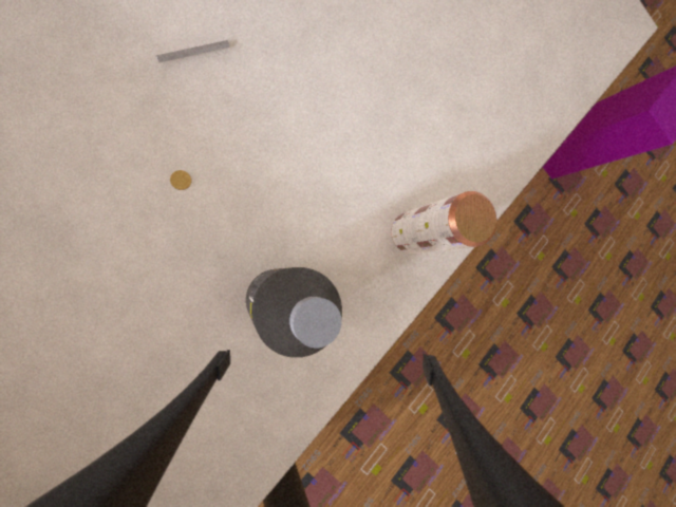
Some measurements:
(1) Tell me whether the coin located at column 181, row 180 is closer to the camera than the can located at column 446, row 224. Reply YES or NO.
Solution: NO
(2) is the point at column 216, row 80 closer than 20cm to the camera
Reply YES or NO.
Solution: NO
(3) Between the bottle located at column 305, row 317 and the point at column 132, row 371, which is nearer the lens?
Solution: The closer one is the bottle located at column 305, row 317.
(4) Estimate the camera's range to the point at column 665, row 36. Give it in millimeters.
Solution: I'd say 1737mm.
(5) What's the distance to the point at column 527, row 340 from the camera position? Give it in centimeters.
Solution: Close to 142.8cm.
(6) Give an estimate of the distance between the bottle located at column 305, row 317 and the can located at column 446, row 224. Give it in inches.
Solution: About 7.2in.
